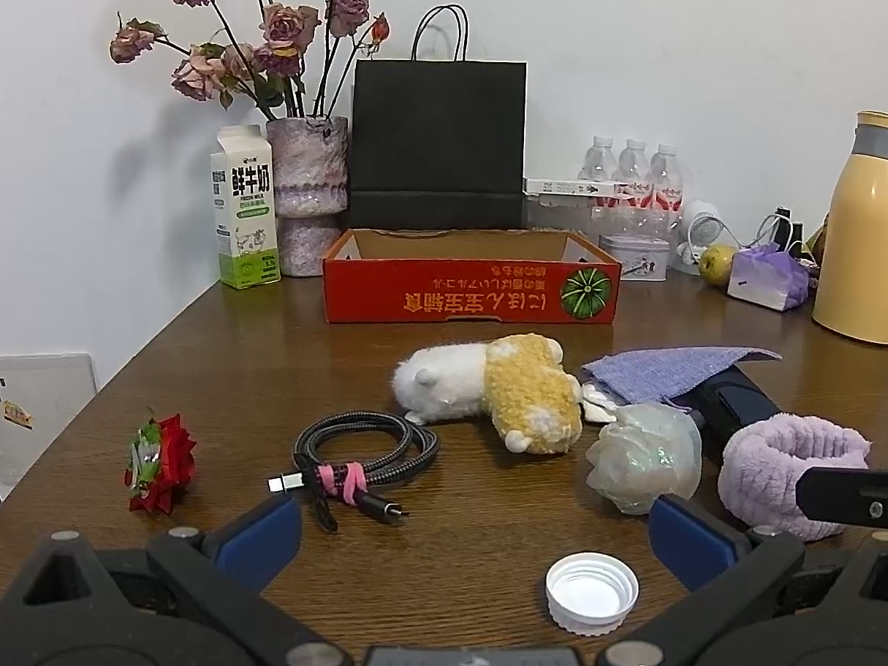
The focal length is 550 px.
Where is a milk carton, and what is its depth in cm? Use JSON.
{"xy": [241, 169], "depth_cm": 66.9}
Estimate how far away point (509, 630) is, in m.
0.217
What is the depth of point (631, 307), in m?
0.688
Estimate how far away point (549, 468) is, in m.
0.338
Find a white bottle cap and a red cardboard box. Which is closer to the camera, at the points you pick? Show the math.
White bottle cap: at (590, 588), depth ≈ 22.5 cm
Red cardboard box: at (378, 274), depth ≈ 56.5 cm
Compare the depths: 22.5 < 56.5
Answer: white bottle cap
